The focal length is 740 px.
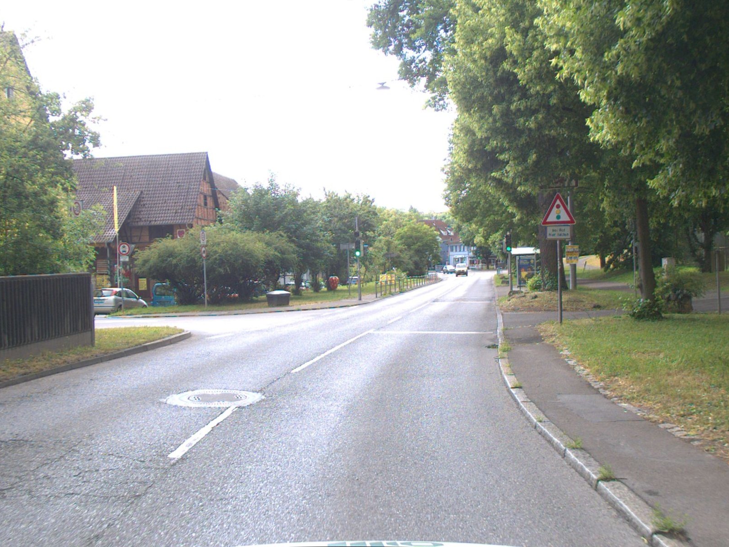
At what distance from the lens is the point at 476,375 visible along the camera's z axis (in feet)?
37.6

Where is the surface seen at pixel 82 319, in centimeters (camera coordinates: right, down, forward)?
(-484, 76, 1251)

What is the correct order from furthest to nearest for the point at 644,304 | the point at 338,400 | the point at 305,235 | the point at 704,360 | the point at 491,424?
the point at 305,235 > the point at 644,304 > the point at 704,360 > the point at 338,400 > the point at 491,424

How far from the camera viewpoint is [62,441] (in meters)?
6.48

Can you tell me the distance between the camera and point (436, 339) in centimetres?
1781

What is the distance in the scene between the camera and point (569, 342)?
554 inches

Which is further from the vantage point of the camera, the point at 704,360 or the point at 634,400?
the point at 704,360

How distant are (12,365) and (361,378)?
4.96m

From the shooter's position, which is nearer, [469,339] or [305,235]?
[469,339]

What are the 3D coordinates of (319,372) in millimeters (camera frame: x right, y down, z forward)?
(-705, 1475, 11465)

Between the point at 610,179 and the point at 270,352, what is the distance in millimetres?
8153

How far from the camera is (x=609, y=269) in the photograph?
231ft

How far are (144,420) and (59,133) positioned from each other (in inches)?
377

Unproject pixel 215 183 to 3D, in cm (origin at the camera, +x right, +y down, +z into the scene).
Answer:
(-1365, -784, 6711)

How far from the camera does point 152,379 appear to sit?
10550 millimetres

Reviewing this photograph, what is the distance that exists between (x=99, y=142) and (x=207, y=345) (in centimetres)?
493

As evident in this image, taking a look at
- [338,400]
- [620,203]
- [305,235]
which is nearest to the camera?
[338,400]

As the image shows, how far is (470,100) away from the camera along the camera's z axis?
1569 centimetres

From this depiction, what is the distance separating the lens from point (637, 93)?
8.05m

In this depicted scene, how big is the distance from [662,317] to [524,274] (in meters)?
33.5

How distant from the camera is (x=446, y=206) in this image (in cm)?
4377

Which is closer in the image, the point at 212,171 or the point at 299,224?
the point at 299,224

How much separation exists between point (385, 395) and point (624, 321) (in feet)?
36.8
